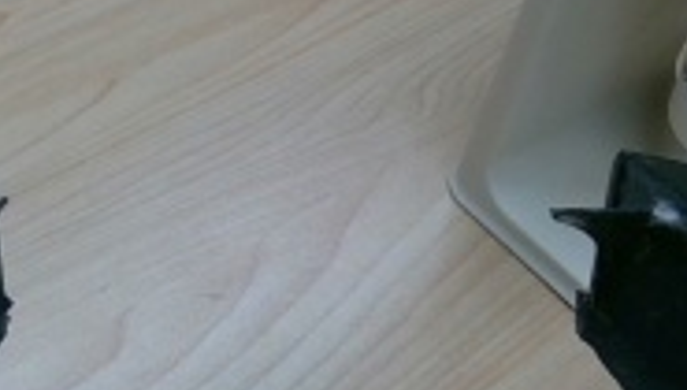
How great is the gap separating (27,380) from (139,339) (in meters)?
0.036

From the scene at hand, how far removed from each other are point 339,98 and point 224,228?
80 millimetres

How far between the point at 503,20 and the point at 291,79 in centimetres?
10.5

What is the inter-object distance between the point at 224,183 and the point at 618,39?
0.138 m

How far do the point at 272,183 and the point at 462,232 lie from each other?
2.73 inches

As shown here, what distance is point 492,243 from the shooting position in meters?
0.289

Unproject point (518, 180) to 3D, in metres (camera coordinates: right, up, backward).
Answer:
(0.059, 0.005, -0.288)

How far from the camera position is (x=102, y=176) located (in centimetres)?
28.4

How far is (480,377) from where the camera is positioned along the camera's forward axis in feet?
0.834

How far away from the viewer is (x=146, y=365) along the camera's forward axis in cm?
24.0

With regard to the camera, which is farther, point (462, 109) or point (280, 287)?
point (462, 109)

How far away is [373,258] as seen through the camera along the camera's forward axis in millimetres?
277

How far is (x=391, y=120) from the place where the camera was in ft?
1.053

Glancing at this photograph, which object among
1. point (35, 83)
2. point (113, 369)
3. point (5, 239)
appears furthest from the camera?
point (35, 83)

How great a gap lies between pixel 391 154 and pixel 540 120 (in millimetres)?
58

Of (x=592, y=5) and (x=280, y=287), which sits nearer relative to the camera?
(x=592, y=5)

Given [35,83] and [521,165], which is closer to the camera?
[521,165]

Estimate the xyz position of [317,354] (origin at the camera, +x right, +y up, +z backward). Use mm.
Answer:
(-9, -50, -251)

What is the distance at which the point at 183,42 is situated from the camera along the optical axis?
0.335m

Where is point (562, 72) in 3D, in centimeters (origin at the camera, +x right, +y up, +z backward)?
(6.7, 3.8, -26.2)

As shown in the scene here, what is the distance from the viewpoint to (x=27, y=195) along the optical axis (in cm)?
27.5

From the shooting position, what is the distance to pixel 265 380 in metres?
0.243

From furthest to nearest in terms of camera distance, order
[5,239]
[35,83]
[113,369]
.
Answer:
[35,83] > [5,239] > [113,369]
